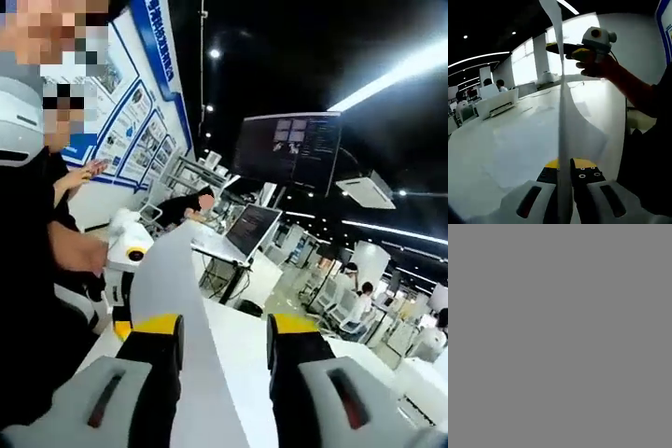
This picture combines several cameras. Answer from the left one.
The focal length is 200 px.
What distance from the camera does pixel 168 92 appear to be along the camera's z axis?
7.231 feet

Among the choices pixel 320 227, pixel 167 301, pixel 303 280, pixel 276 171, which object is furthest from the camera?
pixel 320 227

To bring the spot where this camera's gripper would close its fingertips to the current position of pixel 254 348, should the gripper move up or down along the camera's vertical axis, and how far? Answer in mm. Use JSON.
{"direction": "down", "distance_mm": 272}

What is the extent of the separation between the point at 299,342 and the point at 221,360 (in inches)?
14.30

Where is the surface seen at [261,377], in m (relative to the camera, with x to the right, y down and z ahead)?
(0.083, 0.338, 0.330)

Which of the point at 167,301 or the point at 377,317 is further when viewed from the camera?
the point at 377,317

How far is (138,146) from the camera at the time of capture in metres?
2.426

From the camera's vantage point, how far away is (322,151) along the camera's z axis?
0.639 metres

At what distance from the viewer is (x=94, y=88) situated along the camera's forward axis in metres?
0.999

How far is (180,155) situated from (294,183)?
4.369 meters

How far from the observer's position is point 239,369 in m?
0.337

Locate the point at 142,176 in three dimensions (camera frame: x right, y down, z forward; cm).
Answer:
(-143.2, -83.1, 317.5)

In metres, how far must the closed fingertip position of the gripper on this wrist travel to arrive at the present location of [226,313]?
0.503

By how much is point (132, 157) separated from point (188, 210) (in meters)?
1.110

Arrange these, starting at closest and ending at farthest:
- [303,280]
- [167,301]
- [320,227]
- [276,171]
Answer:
1. [167,301]
2. [276,171]
3. [303,280]
4. [320,227]

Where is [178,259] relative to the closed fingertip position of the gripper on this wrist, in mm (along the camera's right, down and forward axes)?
(-59, -20, 71)

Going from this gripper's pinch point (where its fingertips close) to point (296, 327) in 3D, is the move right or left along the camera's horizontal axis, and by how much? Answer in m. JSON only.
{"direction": "right", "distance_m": 0.025}

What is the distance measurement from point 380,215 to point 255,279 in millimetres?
3580

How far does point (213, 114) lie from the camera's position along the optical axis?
11.968 feet

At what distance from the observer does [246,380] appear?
1.010ft

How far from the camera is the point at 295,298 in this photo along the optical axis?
13.656ft

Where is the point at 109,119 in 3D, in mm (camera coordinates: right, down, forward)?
(-1098, -1015, 1457)

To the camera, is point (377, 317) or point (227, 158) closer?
point (377, 317)

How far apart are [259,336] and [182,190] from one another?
5.144 meters

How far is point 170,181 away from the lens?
5.135 m

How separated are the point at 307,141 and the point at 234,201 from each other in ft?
15.030

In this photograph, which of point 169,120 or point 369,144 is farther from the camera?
point 169,120
